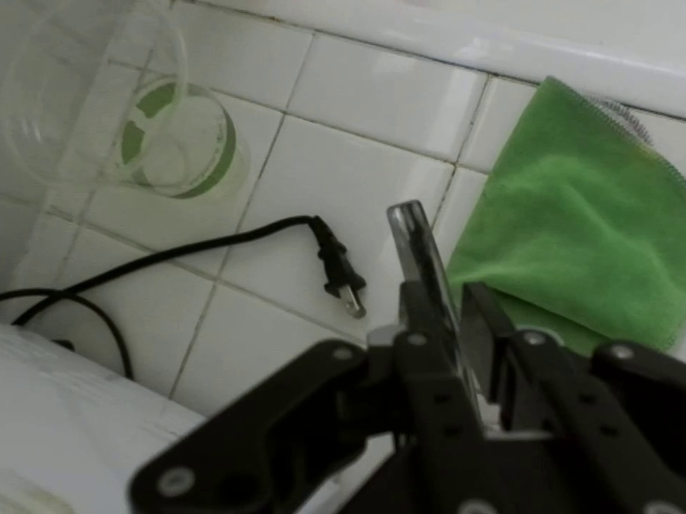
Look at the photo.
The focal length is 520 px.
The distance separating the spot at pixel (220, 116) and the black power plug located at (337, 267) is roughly 10.3 centimeters.
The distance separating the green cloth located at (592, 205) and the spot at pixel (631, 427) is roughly 19.2 centimeters.
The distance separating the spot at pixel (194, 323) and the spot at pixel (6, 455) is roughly 14.9 centimeters.
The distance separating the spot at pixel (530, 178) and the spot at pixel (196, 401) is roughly 22.8 centimeters.
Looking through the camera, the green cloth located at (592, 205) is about 25.8 centimeters away.
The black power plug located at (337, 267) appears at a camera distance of 28.8 centimeters.
